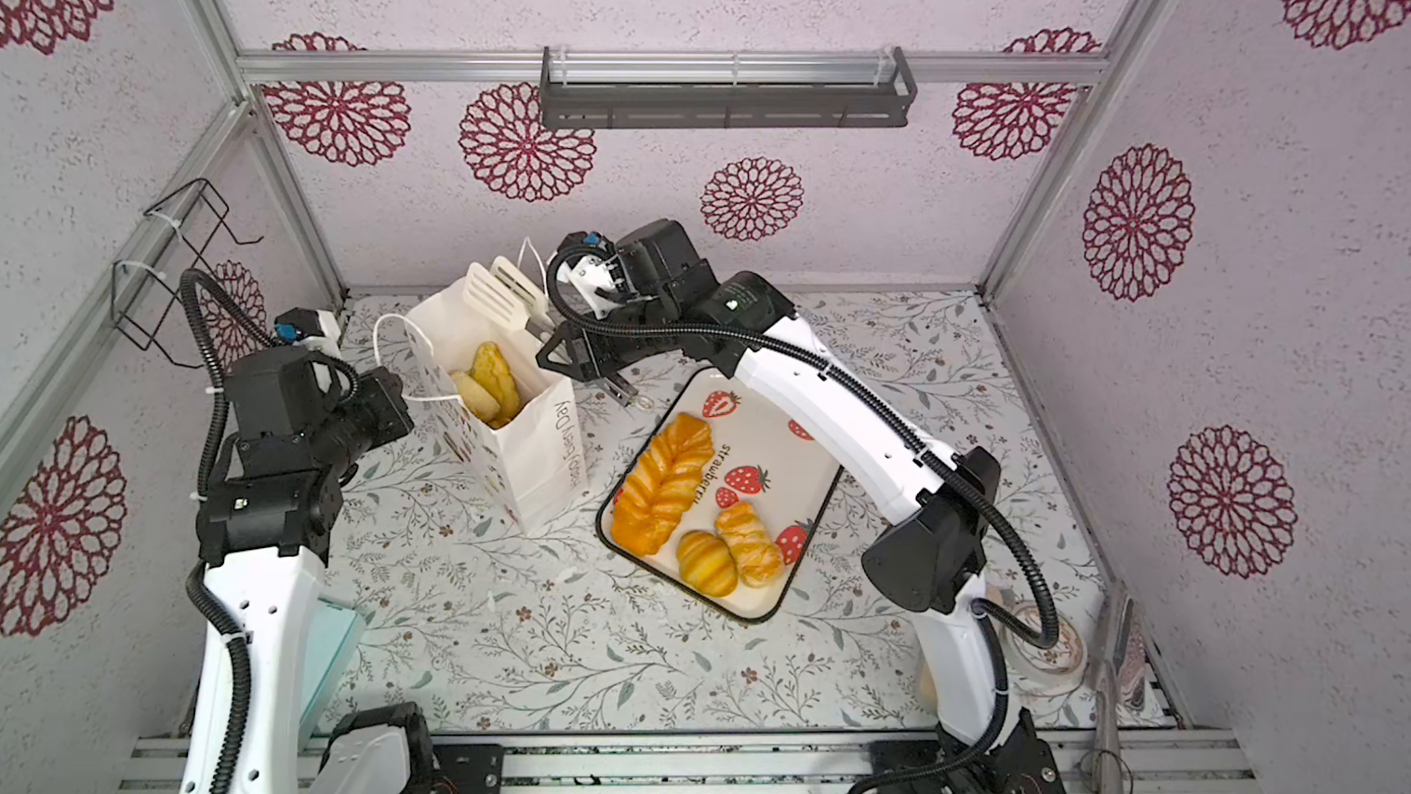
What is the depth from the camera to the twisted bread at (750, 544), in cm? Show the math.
Edges: (730, 504), (769, 583)
Real size ≈ 11.2 cm
Apparent size = √((769 − 730)² + (583 − 504)²) = 88 px
Focal length ≈ 690 px
Depth = focal length × real size ÷ apparent size = 690 × 11.2 ÷ 88 = 87.8 cm
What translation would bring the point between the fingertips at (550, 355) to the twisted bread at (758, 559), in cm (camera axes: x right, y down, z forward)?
25.3, 26.0, 10.4
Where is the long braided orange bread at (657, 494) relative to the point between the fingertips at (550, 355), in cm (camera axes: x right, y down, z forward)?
12.6, 19.2, 17.8
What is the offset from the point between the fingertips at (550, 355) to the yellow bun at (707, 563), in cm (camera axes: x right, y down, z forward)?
18.7, 26.3, 9.7
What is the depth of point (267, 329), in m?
1.068
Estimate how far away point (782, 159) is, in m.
1.091
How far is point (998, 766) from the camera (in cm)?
63.5
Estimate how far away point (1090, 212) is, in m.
1.030
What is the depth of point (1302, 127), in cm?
71.0
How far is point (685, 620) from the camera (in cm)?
87.6
